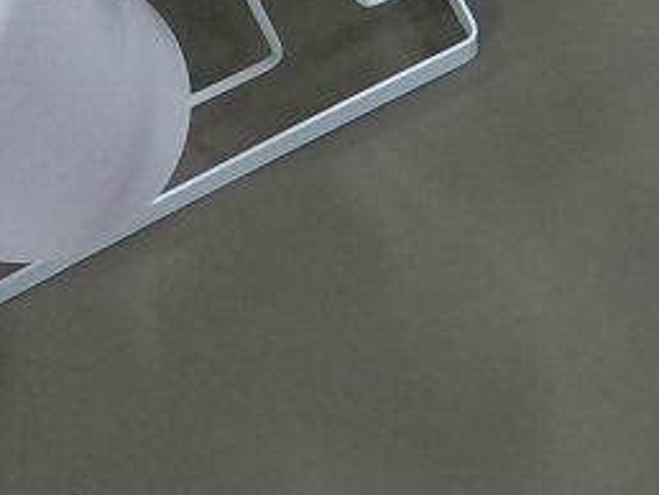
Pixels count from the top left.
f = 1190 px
The point at (430, 77) is at a depth of 37cm.
The point at (450, 77) is at a depth of 37cm.
The point at (210, 116) is at a depth of 38cm.
The point at (103, 429) is at a depth of 36cm.
The point at (586, 271) is at a depth of 35cm.
